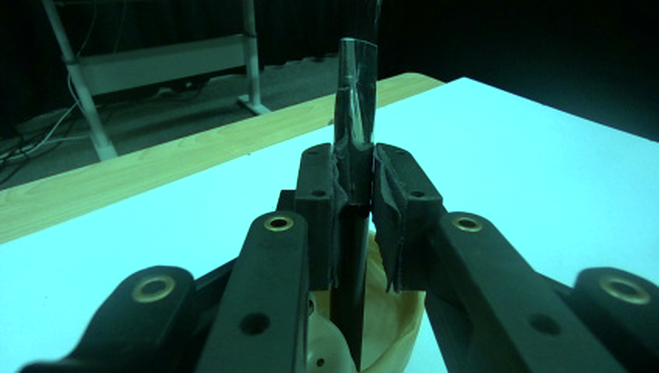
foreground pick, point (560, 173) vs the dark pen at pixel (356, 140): dark pen at pixel (356, 140)
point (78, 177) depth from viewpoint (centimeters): 30.3
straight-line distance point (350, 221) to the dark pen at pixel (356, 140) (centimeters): 2.4
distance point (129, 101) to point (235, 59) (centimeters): 61.8
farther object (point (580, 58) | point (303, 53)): point (303, 53)
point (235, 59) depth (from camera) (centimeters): 165.2
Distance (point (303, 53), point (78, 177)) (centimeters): 230.5
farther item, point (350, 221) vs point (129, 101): point (129, 101)
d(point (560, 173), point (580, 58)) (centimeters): 50.2
